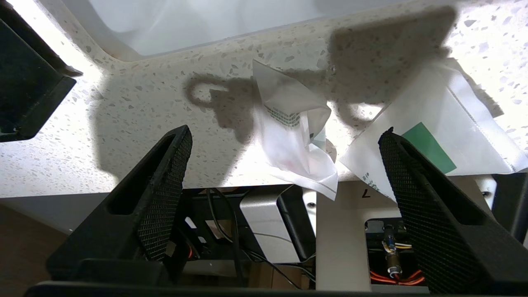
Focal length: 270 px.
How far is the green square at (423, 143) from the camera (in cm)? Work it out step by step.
Physical size ≈ 2.8 cm
Opposite edges: (411, 128), (447, 172)
Size in pixels = √((447 - 411)² + (172 - 128)²) = 57 px
Distance from the camera = focal length · physical size / size in pixels = 270 · 2.8 / 57 = 13.3 cm
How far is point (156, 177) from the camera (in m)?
0.086
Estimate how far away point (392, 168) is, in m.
0.111
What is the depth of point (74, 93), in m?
0.182
